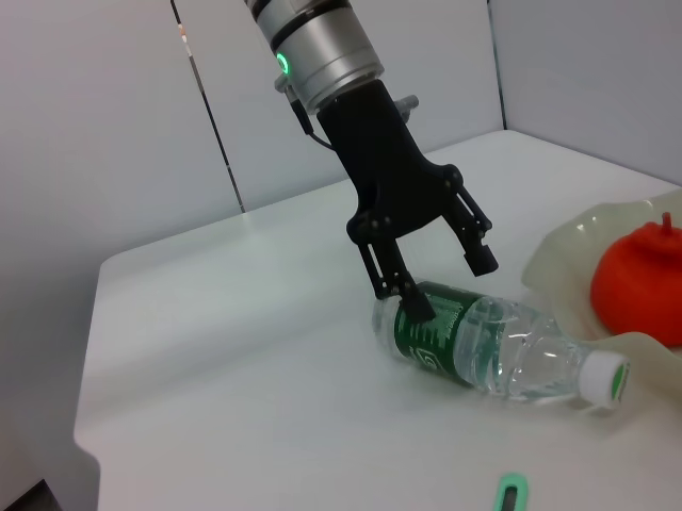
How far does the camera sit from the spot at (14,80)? 74.7cm or so.
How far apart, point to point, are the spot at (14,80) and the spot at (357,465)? ~61.6cm
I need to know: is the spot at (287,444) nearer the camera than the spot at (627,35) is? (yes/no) Yes.
